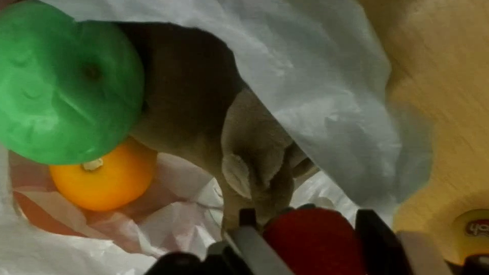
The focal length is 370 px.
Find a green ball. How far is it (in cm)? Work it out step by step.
Location: (53, 82)
Edges: (29, 158), (72, 18)
Apparent span = √((72 − 29)² + (158 − 18)²) = 146 px
True span ≈ 7.0 cm
Distance from the camera = focal length × true span ÷ apparent span = 370 × 7.0 ÷ 146 = 17.7 cm
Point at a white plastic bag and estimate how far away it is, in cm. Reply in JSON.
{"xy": [300, 38], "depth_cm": 15.4}
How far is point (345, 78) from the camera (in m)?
0.158
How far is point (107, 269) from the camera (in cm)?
27.6
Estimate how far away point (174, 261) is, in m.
0.112
